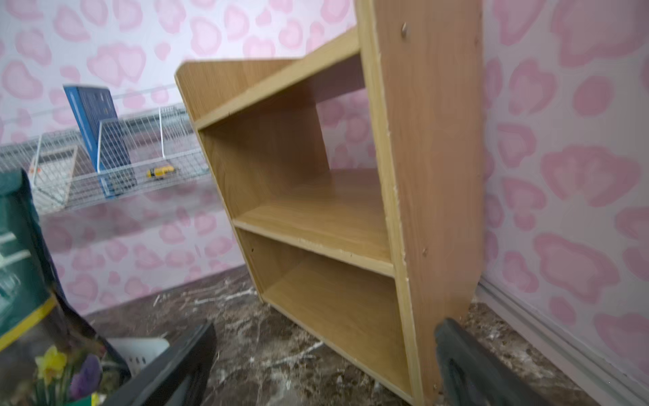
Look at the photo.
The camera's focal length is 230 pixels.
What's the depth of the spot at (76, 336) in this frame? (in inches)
8.5 in
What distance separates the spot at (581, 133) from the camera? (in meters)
0.260 m
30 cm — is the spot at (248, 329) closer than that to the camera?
No
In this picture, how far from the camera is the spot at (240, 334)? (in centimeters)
39.3 cm
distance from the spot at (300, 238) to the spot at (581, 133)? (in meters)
0.341 m
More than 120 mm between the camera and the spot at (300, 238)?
Yes
